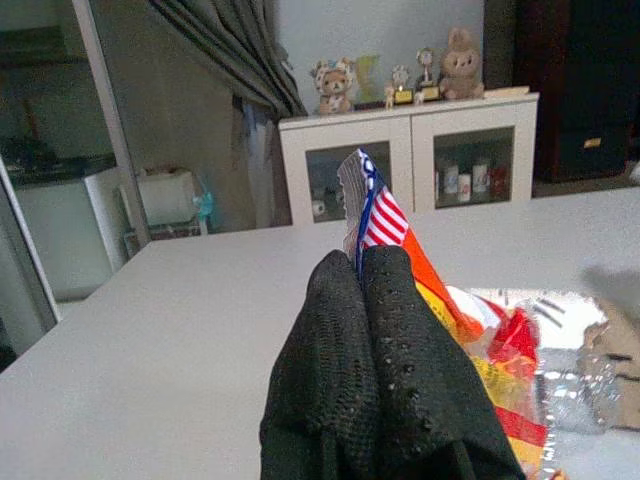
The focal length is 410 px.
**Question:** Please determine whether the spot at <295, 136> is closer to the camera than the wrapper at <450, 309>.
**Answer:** no

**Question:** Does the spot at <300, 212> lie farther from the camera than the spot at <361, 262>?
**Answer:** yes

